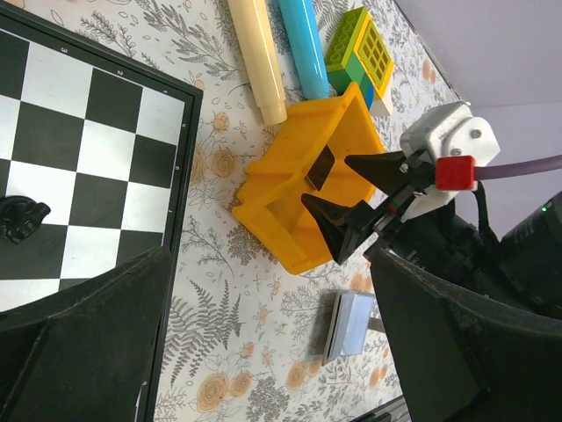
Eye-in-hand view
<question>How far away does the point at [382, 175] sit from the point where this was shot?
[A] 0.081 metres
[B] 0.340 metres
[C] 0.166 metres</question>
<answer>B</answer>
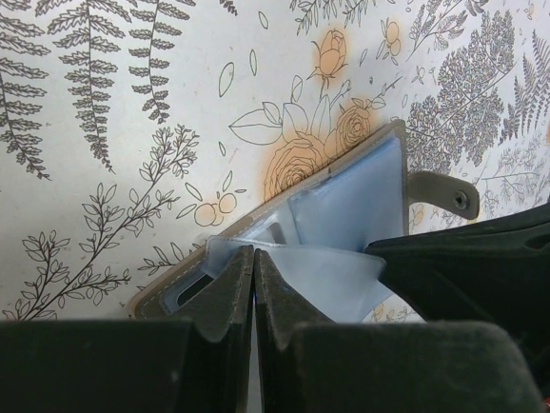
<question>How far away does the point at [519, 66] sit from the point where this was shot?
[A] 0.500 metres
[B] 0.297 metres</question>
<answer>B</answer>
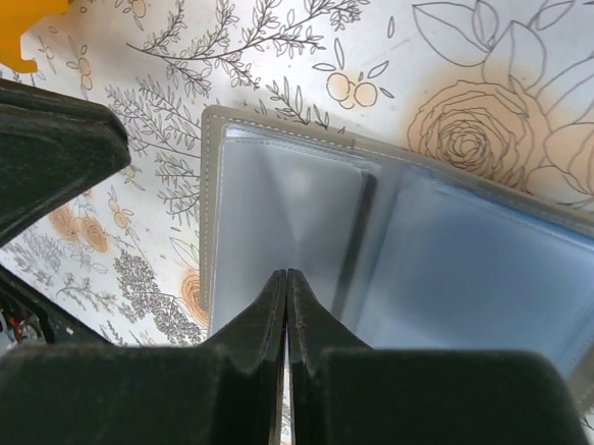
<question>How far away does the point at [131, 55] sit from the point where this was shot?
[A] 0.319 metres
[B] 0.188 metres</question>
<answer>B</answer>
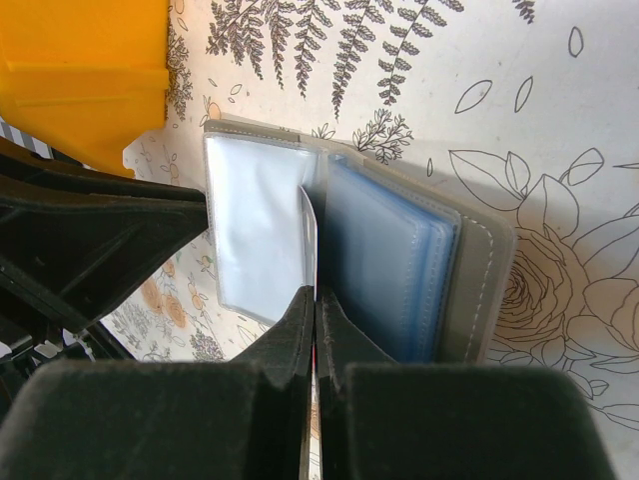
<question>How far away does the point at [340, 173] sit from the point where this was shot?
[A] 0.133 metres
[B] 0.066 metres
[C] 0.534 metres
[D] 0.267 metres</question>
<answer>A</answer>
